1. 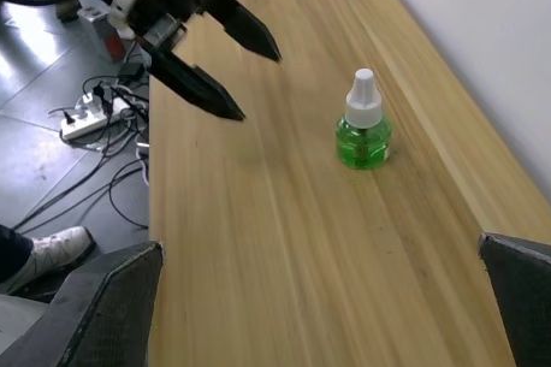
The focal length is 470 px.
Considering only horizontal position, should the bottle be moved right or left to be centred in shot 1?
Left

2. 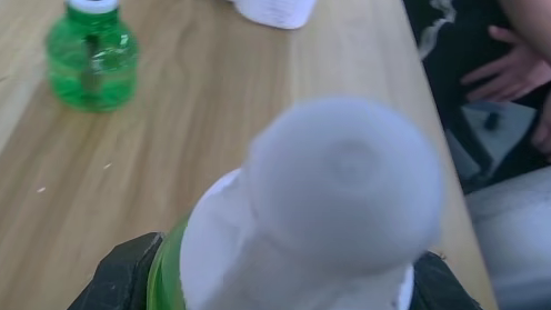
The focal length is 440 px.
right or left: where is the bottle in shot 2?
Left

